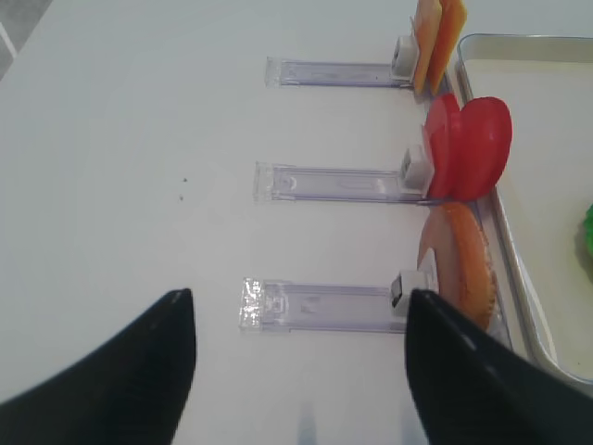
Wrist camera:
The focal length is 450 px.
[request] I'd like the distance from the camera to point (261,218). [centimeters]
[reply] 33.9
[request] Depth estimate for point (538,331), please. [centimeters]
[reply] 27.0
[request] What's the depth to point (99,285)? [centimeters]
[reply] 31.8
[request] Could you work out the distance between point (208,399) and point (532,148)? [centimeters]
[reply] 29.7
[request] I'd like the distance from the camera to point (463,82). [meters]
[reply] 0.392
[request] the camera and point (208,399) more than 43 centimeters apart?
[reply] No
